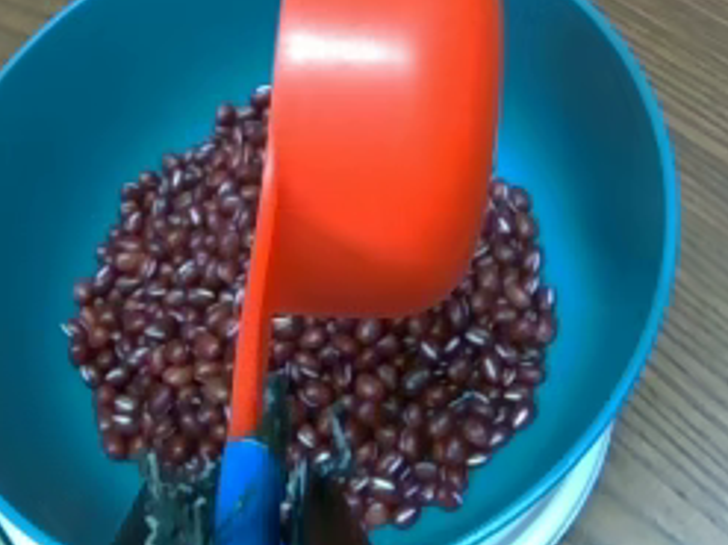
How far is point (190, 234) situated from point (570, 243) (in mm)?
100

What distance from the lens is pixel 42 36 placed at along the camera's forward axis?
0.237m

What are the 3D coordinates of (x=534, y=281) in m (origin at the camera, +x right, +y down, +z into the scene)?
(0.043, 0.002, 0.249)

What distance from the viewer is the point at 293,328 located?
0.801 feet

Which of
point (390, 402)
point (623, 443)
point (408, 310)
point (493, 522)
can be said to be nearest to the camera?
point (408, 310)

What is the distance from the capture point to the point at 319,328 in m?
0.244

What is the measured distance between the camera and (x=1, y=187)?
237 millimetres

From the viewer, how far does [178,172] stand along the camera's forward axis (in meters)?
0.273

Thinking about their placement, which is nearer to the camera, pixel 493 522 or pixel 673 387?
pixel 493 522

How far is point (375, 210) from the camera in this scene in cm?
12.3

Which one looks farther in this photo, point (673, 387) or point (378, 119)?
point (673, 387)

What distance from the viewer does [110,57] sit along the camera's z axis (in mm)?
253

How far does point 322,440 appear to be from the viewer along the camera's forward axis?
23.1cm

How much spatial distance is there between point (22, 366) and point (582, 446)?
0.136 meters

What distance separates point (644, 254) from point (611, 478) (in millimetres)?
94

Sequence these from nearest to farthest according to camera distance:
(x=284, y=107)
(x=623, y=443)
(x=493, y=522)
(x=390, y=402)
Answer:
(x=284, y=107)
(x=493, y=522)
(x=390, y=402)
(x=623, y=443)

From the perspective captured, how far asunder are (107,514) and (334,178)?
12.6 centimetres

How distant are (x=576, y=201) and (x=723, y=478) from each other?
3.41 inches

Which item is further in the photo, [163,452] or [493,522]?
[163,452]

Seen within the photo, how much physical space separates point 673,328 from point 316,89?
7.85 inches

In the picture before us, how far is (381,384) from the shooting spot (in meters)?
0.237

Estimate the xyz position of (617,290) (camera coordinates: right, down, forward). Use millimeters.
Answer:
(55, 3, 219)

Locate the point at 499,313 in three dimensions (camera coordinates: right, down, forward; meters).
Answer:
(0.033, 0.010, 0.245)
